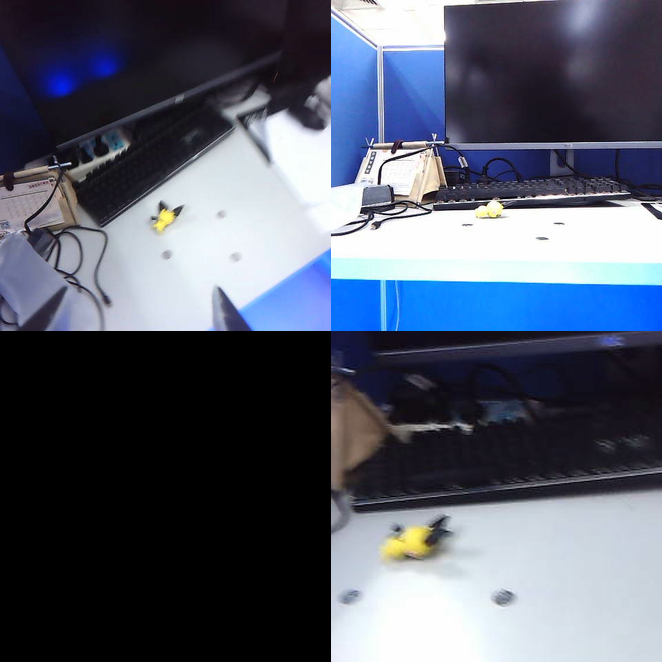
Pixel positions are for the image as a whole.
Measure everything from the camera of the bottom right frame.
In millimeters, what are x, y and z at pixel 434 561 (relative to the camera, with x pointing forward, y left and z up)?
(526, 61, -65)

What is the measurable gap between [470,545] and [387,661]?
6.03 inches

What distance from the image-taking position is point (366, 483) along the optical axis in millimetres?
650

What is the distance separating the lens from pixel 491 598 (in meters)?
0.461

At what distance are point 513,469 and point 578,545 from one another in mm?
131

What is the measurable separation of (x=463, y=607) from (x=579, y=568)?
0.109 m

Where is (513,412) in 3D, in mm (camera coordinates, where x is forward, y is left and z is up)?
(734, -24, 115)

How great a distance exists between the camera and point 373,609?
0.482 m

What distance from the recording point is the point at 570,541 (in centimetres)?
50.8

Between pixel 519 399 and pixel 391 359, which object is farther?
pixel 519 399

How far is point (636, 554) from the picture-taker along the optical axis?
0.469 m

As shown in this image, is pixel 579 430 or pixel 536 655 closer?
pixel 536 655

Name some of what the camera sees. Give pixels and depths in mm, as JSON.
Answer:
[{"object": "doll", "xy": [415, 541], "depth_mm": 521}]

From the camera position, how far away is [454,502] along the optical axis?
2.021 ft

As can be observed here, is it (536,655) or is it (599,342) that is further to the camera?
(599,342)

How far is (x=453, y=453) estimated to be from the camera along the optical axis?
64.6 centimetres

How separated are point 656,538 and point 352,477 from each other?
1.308 feet

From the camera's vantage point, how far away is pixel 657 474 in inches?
21.10
